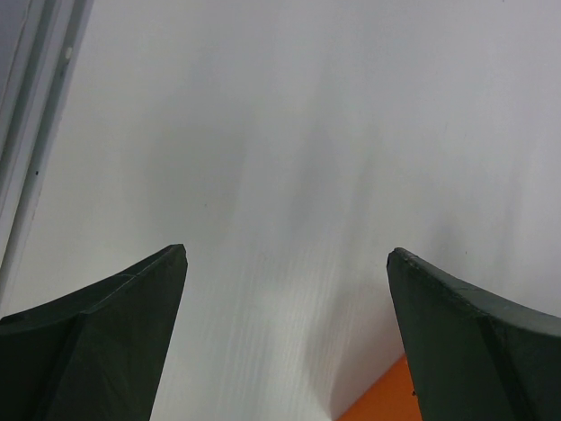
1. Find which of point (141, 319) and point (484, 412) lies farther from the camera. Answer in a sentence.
That's point (141, 319).
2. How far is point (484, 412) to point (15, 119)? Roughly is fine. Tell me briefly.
Straight line: 337 mm.
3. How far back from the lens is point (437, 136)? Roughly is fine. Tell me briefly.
299 mm.
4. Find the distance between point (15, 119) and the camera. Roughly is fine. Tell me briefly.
Estimated at 270 mm.
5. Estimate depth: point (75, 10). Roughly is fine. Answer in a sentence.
It's roughly 270 mm from the lens.
